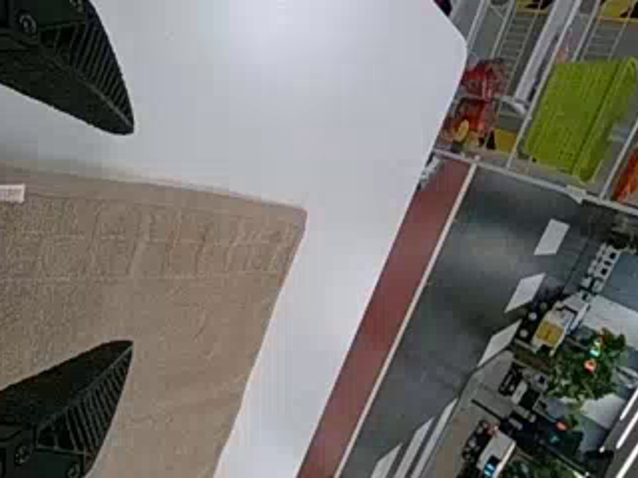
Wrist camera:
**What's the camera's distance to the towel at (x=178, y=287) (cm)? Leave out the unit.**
34.6

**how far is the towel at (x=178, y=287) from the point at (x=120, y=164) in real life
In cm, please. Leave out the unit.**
11.6

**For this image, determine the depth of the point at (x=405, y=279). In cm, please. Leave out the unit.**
297.1

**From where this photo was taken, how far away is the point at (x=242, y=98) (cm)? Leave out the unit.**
32.1

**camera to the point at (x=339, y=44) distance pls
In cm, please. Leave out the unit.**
37.2

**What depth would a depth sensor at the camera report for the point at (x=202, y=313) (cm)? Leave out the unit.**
37.9

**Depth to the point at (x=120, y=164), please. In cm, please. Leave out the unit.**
27.1

